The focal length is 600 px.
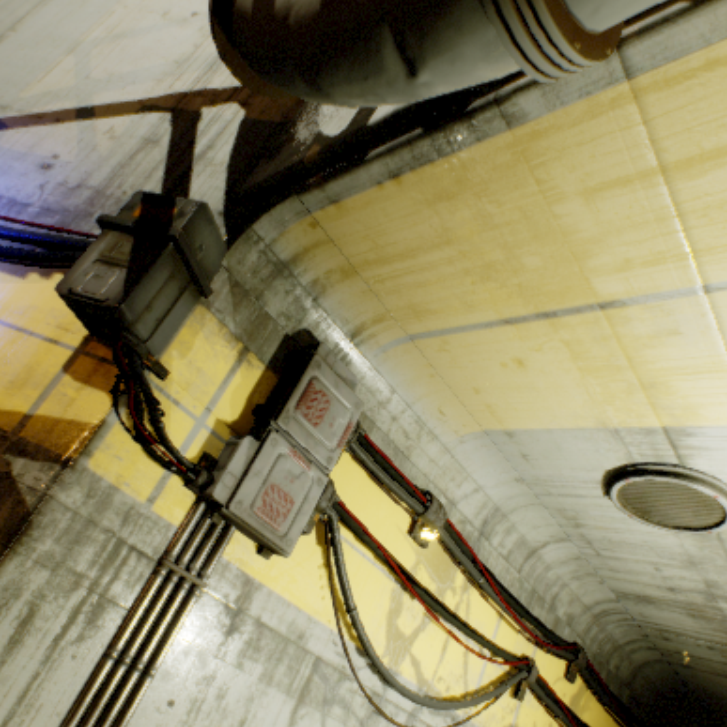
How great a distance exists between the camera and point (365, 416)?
4.25 m

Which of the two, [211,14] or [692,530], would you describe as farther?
[692,530]

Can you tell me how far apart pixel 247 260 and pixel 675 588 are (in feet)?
15.5

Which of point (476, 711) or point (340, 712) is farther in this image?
point (476, 711)

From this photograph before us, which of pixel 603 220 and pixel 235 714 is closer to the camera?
pixel 603 220

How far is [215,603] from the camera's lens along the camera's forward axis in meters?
3.24

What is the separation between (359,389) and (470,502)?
62.2 inches

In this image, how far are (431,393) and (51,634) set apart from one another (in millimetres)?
2818

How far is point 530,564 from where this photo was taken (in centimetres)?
561

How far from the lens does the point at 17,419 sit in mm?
2973

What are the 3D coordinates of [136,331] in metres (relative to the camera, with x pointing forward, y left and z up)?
(3.01, 1.14, 0.15)

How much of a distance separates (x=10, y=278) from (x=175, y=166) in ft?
4.13

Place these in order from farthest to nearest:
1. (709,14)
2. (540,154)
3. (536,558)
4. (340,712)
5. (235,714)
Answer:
1. (536,558)
2. (340,712)
3. (235,714)
4. (540,154)
5. (709,14)

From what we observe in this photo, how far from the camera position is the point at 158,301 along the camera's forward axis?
3096mm

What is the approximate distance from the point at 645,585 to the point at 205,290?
4.84m

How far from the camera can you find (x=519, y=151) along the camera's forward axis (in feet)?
8.85

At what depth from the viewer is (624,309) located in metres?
3.12

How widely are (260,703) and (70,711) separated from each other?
3.76 feet

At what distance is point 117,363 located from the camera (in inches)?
117

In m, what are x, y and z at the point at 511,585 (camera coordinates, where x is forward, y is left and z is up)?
(5.42, -1.37, -2.07)

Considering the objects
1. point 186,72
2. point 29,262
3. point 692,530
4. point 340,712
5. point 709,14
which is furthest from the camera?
point 186,72

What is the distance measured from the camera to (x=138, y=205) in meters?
3.31

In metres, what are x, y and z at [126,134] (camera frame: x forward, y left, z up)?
(4.29, 1.63, 1.55)
